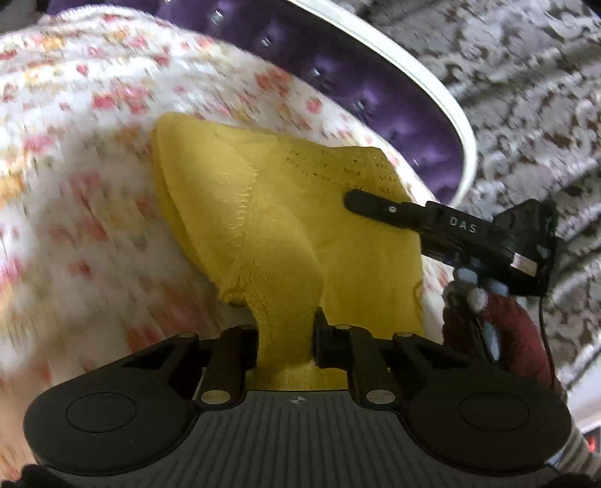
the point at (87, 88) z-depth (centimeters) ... 16
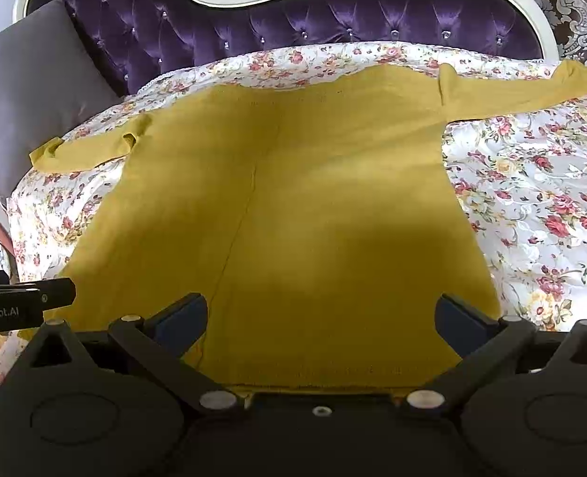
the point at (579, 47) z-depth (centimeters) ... 43
